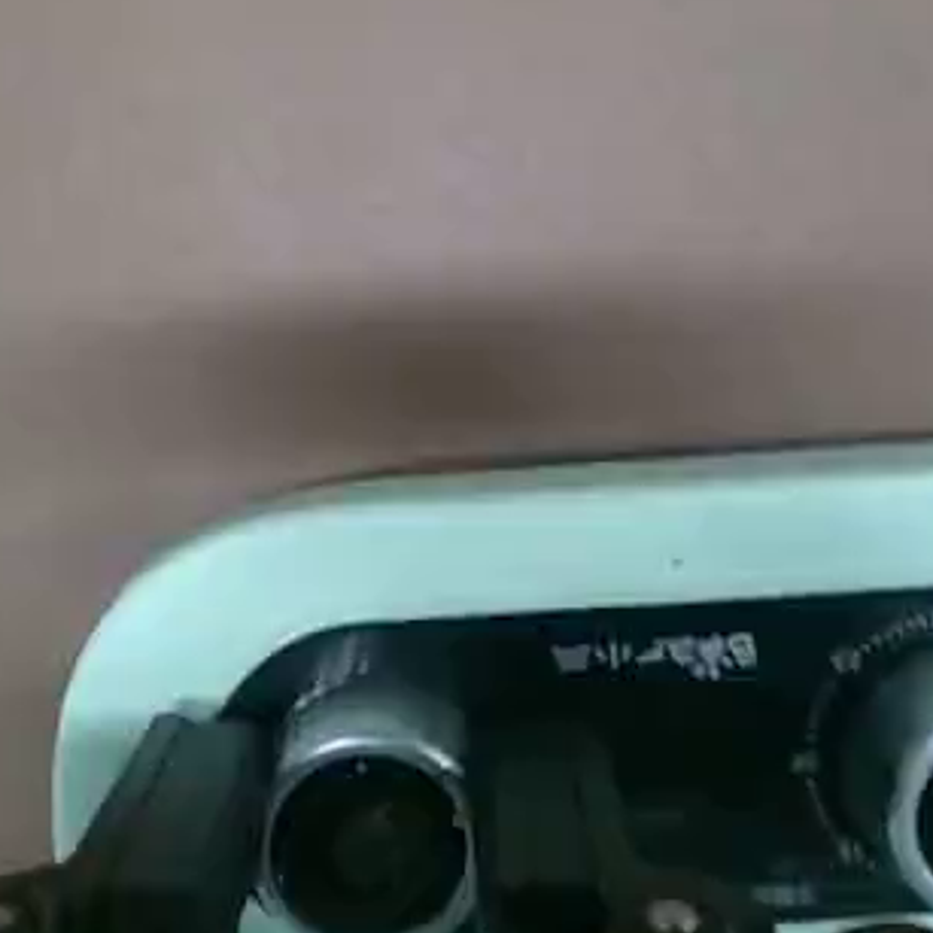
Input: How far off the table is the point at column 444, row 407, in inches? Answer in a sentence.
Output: Its height is 0.0 in.
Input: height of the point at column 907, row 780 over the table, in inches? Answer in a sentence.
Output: It's 3.0 in up.
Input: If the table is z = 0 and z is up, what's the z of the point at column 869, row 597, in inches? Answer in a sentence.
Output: Its height is 2.2 in.
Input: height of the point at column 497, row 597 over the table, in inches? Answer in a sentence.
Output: It's 2.2 in up.
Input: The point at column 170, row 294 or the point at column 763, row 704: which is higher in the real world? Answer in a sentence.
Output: It's the point at column 763, row 704.
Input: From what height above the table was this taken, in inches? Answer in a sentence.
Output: The camera is at 8.7 in.
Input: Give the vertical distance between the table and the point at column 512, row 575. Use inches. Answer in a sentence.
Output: It's 2.1 in up.
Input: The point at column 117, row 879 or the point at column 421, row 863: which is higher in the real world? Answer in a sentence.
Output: The point at column 117, row 879 is higher.
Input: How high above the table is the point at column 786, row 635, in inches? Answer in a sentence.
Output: Its height is 2.2 in.
